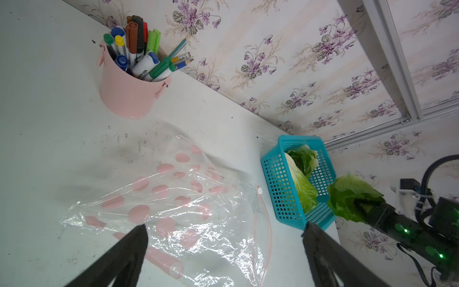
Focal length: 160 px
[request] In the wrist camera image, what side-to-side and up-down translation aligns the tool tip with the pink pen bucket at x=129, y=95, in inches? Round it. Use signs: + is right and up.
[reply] (-6, +1)
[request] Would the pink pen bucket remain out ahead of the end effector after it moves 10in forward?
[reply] no
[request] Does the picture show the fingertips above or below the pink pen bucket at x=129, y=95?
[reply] below
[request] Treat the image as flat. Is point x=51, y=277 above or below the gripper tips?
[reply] below
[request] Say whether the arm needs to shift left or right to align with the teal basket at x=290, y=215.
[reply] right
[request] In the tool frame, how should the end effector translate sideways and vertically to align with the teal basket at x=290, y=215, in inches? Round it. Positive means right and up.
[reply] (+7, -11)
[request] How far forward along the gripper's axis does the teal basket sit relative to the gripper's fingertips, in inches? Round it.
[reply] 10
